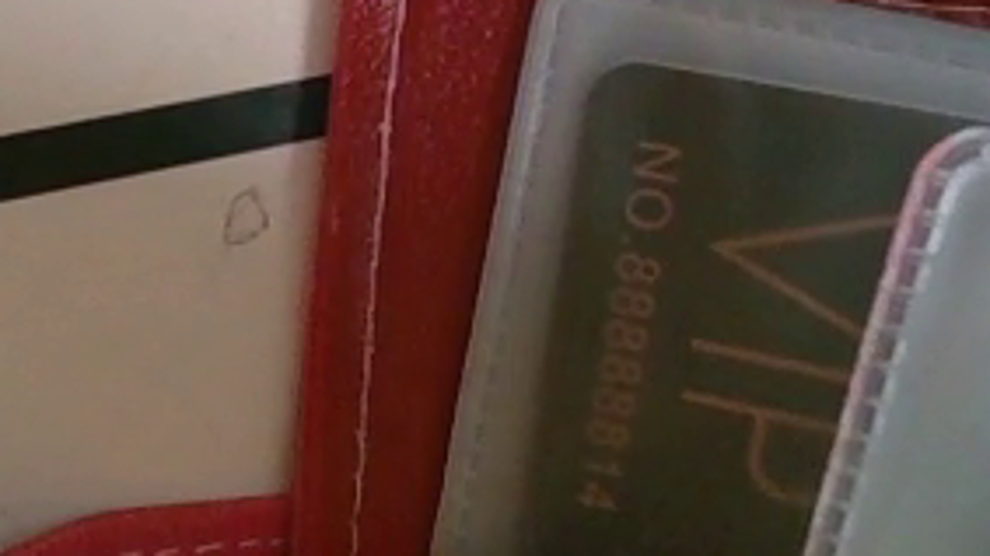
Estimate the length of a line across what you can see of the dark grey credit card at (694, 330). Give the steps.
Actual size ≈ 1.7 cm
Edge pixels: (557, 281), (843, 384)
Size in the image = √((843 − 557)² + (384 − 281)²) = 304 px
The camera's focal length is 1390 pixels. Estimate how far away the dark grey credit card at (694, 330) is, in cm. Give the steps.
Depth = focal length × actual size ÷ size in the image = 1390 × 1.7 ÷ 304 = 7.8 cm
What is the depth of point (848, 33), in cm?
7.7
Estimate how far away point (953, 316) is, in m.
0.075
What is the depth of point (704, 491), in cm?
8.3
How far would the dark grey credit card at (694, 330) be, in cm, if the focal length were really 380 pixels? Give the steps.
Depth = focal length × actual size ÷ size in the image = 380 × 1.7 ÷ 304 = 2.1 cm
